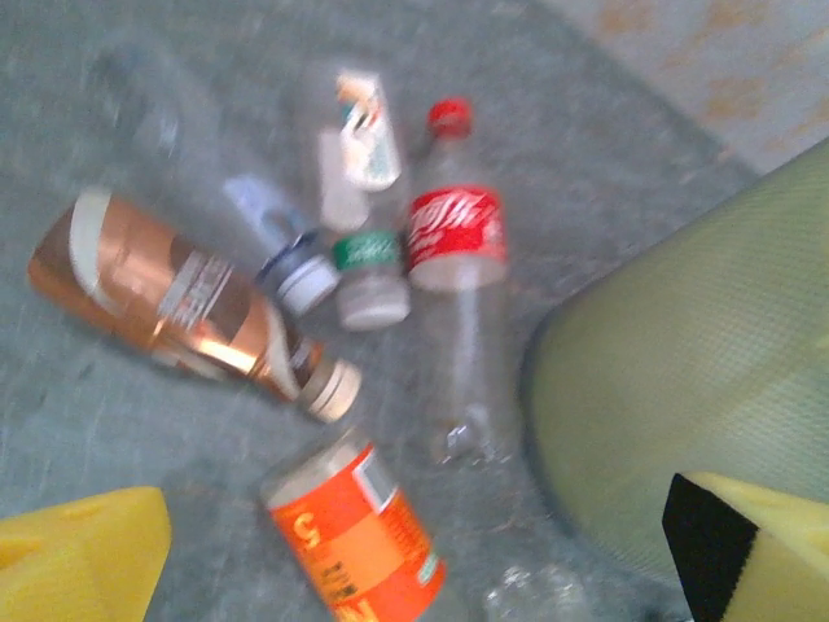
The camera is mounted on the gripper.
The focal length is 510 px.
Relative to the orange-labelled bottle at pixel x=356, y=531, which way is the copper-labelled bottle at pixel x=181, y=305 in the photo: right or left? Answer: Left.
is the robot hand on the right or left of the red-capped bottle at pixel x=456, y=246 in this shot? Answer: Left.
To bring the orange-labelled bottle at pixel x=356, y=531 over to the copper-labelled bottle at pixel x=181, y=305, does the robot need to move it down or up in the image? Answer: Up.
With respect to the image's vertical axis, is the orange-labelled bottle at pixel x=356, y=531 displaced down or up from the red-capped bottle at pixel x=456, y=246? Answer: Down.
